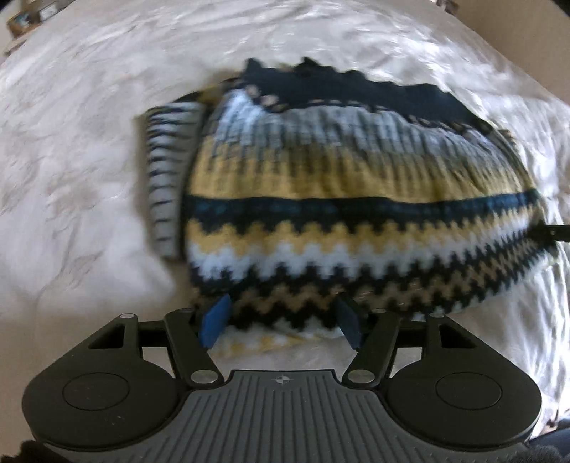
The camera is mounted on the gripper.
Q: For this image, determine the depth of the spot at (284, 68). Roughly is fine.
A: It's about 10 in away.
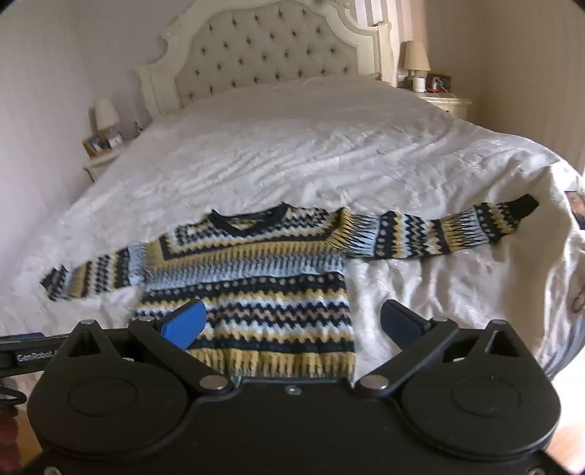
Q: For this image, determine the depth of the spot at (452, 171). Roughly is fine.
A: It's about 22 in away.
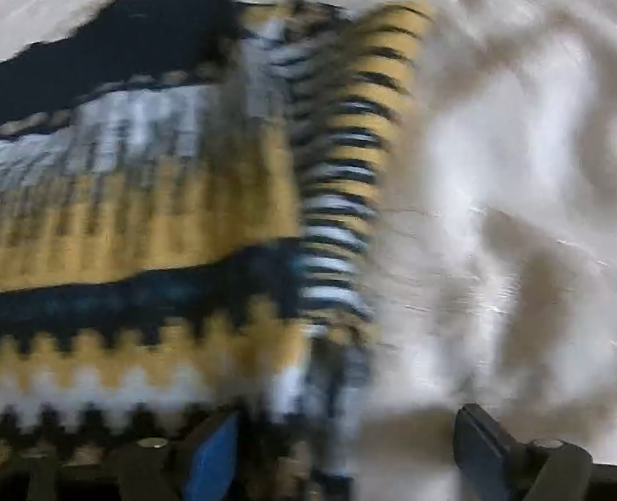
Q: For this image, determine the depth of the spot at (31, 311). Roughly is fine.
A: It's about 7 in away.
